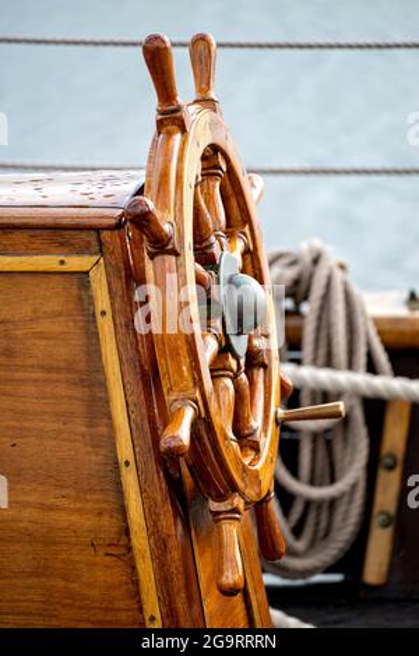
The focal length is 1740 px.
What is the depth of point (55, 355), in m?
2.70
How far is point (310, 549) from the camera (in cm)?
427.9
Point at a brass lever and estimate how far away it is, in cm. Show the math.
Location: (312, 412)
Endpoints: (275, 416), (344, 409)
Span in pixels = sqrt((344 - 275)^2 + (416 - 409)^2) = 69 px
Actual span ≈ 11.9 cm
Depth = focal length * actual span / span in pixels = 1740 * 11.9 / 69 = 300.1 cm
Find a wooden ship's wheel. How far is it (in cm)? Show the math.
Location: (210, 306)
Endpoints: (164, 38), (239, 586)
Span in pixels = sqrt((239 - 164)^2 + (586 - 38)^2) = 553 px
Actual span ≈ 87.5 cm
Depth = focal length * actual span / span in pixels = 1740 * 87.5 / 553 = 275.3 cm
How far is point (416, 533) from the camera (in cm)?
424.8
